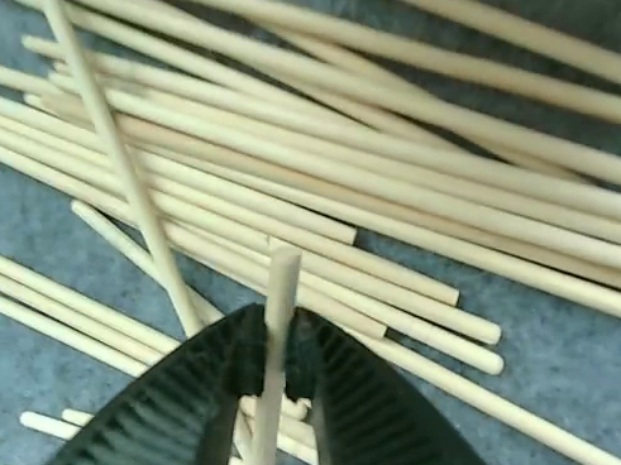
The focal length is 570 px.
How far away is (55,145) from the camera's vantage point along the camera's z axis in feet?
0.614

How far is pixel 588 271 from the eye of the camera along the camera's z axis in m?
0.141

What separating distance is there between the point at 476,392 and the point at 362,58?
0.095m

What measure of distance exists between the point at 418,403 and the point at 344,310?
6.7cm

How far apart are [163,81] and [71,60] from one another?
0.109 feet

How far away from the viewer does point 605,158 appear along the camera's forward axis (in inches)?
5.21

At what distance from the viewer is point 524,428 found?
0.154 meters

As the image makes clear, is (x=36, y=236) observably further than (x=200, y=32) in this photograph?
Yes

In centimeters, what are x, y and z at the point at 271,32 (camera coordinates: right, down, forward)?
(-1.1, -5.6, 15.9)

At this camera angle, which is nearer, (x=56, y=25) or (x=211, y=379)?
(x=211, y=379)

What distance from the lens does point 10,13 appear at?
19.1 cm

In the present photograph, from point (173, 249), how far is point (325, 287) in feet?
0.180

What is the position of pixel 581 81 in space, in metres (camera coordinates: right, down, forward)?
(0.065, -0.037, 0.137)

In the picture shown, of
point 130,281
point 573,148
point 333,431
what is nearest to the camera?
point 333,431

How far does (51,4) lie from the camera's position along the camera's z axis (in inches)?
6.99

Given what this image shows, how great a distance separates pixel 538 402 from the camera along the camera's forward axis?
15.6 cm

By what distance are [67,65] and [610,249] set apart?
0.545 feet

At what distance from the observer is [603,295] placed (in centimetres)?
14.1

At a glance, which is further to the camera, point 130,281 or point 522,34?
point 130,281

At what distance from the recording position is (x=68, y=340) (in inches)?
8.11

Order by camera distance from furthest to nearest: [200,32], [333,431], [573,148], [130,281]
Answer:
[130,281], [200,32], [573,148], [333,431]

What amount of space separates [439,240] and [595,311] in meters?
0.042

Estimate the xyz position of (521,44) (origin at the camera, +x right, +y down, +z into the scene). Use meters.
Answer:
(0.051, -0.046, 0.137)
